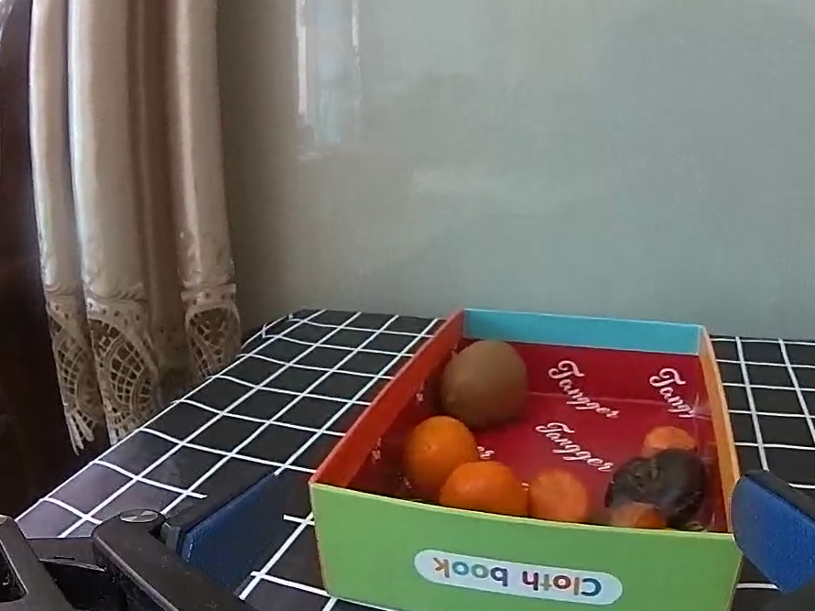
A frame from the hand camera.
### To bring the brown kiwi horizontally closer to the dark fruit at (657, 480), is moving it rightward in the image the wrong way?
No.

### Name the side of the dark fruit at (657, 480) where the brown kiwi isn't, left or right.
Right.

